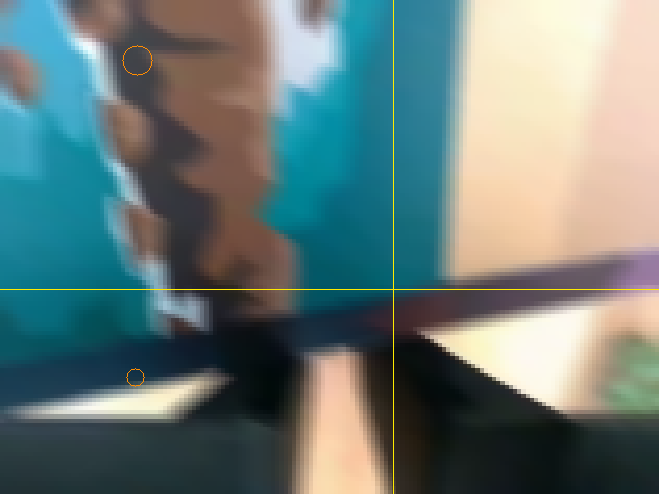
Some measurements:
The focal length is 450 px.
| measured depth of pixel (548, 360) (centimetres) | 14.0 |
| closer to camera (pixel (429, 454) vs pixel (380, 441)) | pixel (429, 454) |
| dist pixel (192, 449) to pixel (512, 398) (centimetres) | 4.7 |
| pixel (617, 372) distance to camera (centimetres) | 15.1 |
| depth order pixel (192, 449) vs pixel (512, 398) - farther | pixel (512, 398) |
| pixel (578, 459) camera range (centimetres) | 3.8 |
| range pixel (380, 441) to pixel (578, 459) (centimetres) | 5.7 |
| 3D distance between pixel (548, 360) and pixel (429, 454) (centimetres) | 9.1 |
